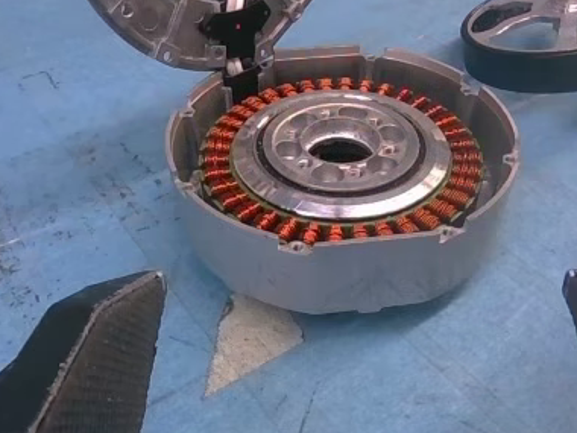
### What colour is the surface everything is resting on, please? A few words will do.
Light blue, with worn patches

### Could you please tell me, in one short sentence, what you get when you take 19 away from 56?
Taking 19 away from 56 gives 37.

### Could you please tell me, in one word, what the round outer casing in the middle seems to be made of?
Metal

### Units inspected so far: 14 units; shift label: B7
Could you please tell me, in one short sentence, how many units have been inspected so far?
So far, 14 units have been inspected.

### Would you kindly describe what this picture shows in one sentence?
An opened motor with a ring of copper coils sits on a worn blue surface, with dark gripper fingers at the edges and other round parts partly in view behind it.

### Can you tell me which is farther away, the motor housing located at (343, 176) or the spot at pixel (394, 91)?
the spot at pixel (394, 91)

